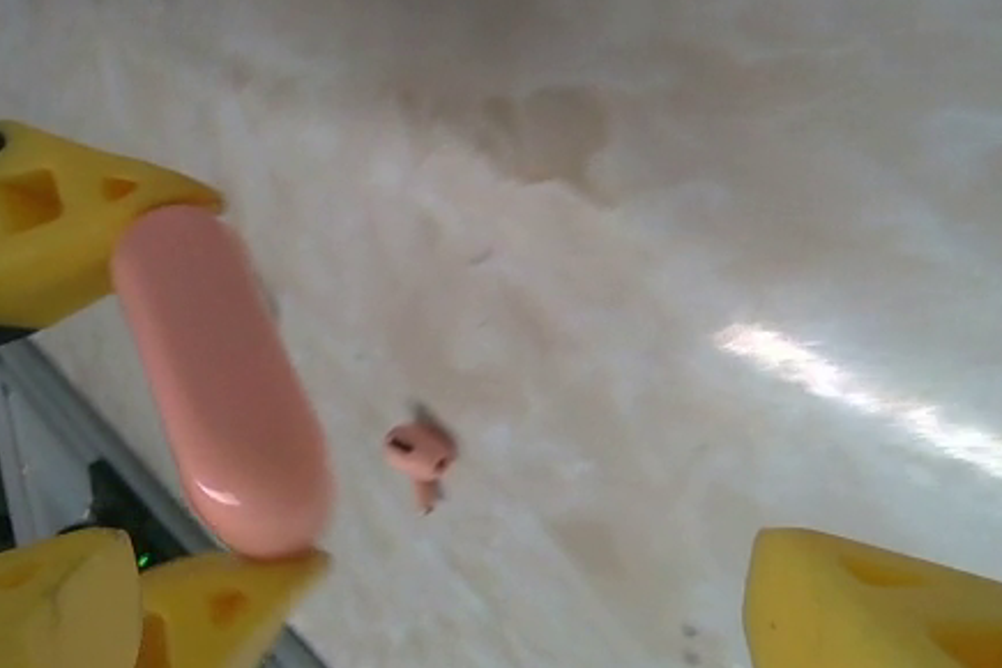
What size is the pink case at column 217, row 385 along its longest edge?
~58mm
